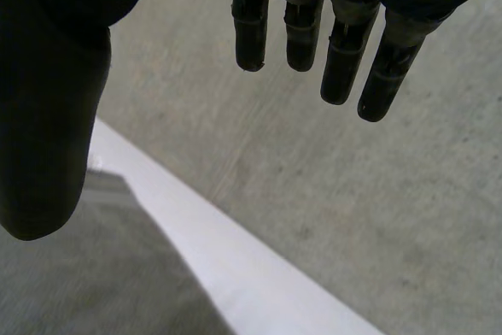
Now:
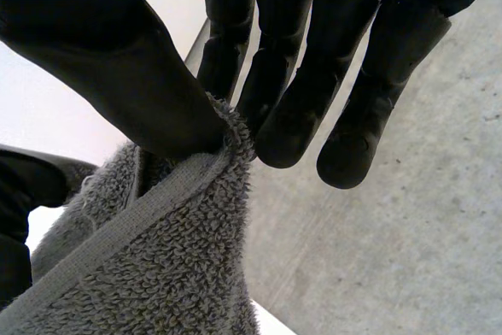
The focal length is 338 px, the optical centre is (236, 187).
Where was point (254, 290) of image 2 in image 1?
[197, 183]
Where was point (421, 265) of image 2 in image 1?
[361, 151]
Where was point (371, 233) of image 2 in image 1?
[314, 120]
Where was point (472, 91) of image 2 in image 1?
out of view
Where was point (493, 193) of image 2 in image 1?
[442, 72]
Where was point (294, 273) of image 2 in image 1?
[235, 164]
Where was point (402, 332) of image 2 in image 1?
[337, 217]
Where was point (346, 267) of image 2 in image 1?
[287, 155]
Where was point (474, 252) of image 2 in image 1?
[414, 136]
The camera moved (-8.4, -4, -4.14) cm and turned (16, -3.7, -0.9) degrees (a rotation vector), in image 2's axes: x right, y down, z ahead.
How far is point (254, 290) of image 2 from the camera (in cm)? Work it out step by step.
Same point in image 1: (197, 183)
Lens distortion: small
Without the rotation = (197, 183) rotated by (-16, 3.7, 0.9) degrees = (217, 279)
Disparity in x = 217 − 254 = -37 px
Pixels from centre = 217 − 236 = -19 px
Depth = (focal length × move right − pixels from centre × move ahead) ÷ disparity = (338 × (-8.4) − (-19) × (-4.14)) ÷ (-37) = (-2839.2 − 78.66) ÷ (-37) = -2917.86 ÷ (-37) = 78.9 cm
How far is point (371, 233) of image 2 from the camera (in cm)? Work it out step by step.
Same point in image 1: (314, 120)
Lens distortion: small
Without the rotation = (314, 120) rotated by (-16, 3.7, 0.9) degrees = (336, 216)
Disparity in x = 336 − 371 = -35 px
Pixels from centre = 336 − 236 = 100 px
Depth = (focal length × move right − pixels from centre × move ahead) ÷ disparity = (338 × (-8.4) − 100 × (-4.14)) ÷ (-35) = (-2839.2 − (-414)) ÷ (-35) = -2425.2 ÷ (-35) = 69.3 cm
